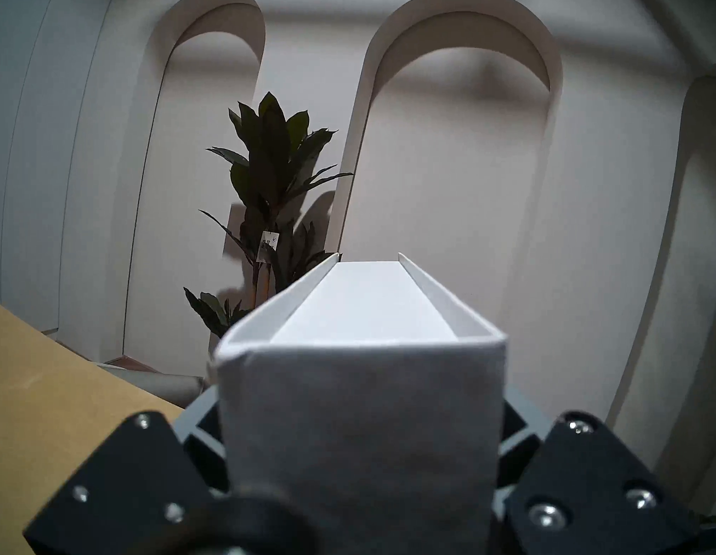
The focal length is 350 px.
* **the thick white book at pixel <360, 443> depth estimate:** 6.0 cm
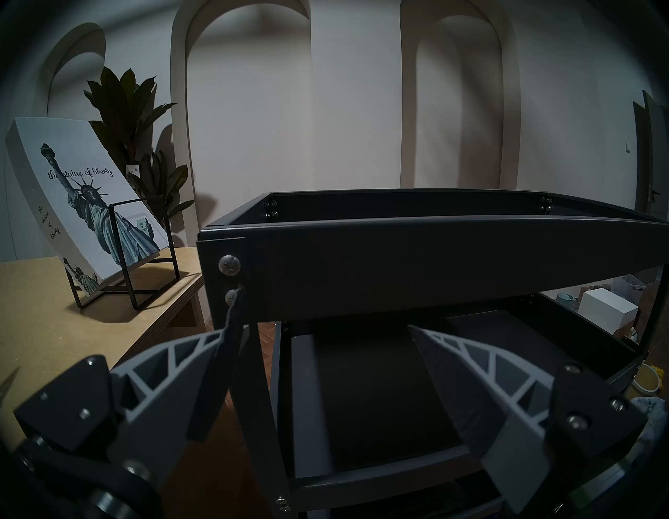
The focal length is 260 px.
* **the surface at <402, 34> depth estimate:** 138.3 cm
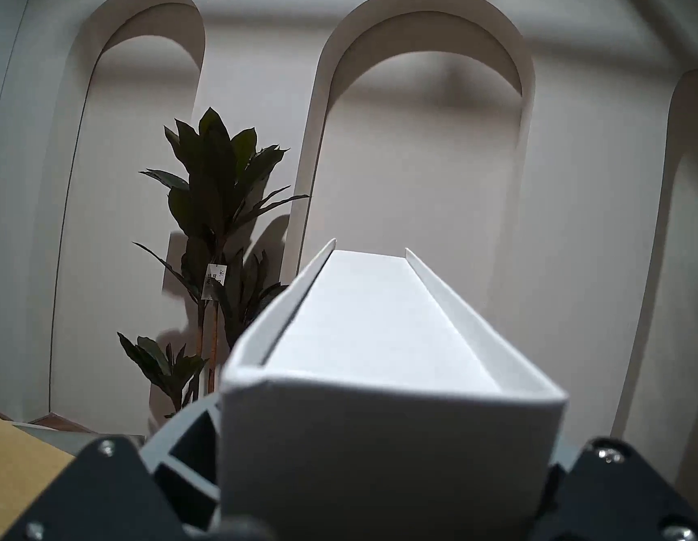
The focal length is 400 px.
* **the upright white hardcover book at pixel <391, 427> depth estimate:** 5.9 cm
